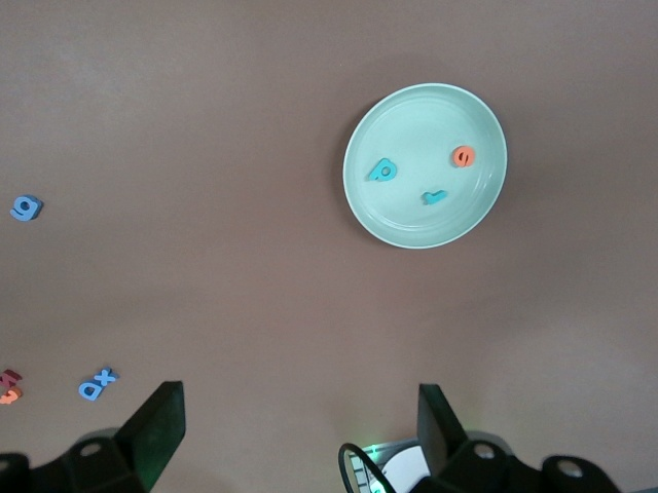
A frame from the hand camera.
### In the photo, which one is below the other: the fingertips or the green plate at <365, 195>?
the fingertips

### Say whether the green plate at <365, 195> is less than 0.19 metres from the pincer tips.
no

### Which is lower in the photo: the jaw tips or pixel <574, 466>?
pixel <574, 466>

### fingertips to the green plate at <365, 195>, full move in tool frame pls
0.057 metres right / 0.086 metres up / 0.348 metres forward

